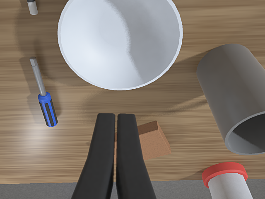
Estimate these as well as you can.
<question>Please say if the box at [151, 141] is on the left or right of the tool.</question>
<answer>right</answer>
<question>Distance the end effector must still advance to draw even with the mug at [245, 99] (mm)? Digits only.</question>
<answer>95</answer>
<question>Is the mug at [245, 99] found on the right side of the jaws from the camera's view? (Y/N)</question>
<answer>Y</answer>
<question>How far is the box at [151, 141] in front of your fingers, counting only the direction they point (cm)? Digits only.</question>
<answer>16.9</answer>
